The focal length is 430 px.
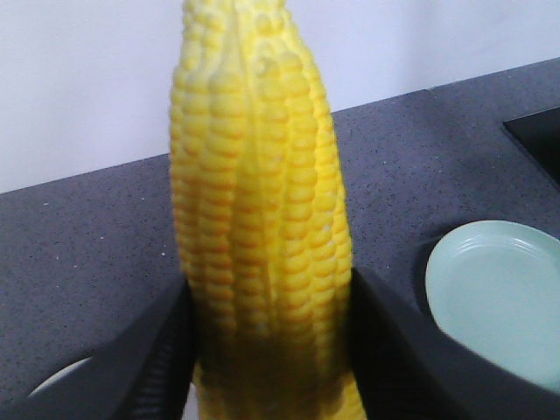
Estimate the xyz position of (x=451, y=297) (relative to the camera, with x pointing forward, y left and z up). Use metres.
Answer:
(0.438, -0.182, -0.107)

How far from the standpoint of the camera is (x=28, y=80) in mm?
421

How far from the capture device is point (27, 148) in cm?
47.9

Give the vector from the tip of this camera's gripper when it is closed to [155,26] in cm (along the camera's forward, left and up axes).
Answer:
(30.2, 11.4, 19.1)

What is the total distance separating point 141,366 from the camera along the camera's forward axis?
7.6 cm

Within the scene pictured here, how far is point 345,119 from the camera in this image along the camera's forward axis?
60.4 cm

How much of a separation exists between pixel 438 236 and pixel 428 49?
10.33 inches

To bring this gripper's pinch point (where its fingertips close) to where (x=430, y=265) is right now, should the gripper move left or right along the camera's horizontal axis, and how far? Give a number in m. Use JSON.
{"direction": "right", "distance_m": 0.162}

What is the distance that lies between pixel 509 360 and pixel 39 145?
527 mm

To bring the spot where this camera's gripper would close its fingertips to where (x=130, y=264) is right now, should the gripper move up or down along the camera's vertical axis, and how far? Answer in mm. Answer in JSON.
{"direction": "down", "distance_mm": 48}

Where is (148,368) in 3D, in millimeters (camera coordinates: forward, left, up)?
(78, 22, -32)

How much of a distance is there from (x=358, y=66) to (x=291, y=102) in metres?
0.510

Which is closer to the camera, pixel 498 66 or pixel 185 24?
pixel 185 24

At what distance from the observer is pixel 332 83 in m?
0.572

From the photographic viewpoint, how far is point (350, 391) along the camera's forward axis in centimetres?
11.0

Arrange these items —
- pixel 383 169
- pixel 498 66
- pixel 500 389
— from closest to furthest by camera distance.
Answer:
pixel 500 389 < pixel 383 169 < pixel 498 66

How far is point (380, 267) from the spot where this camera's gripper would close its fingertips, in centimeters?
36.8

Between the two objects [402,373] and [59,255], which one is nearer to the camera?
[402,373]

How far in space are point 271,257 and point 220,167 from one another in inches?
0.88

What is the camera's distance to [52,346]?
410mm

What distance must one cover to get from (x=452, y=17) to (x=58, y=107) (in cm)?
48.6

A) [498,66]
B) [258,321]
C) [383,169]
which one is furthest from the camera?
[498,66]

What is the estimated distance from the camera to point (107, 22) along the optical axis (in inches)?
15.95

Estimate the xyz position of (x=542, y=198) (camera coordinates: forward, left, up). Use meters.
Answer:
(0.527, -0.328, -0.008)

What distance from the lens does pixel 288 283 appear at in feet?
0.309

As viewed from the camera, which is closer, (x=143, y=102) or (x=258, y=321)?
(x=258, y=321)

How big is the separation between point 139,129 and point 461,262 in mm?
391
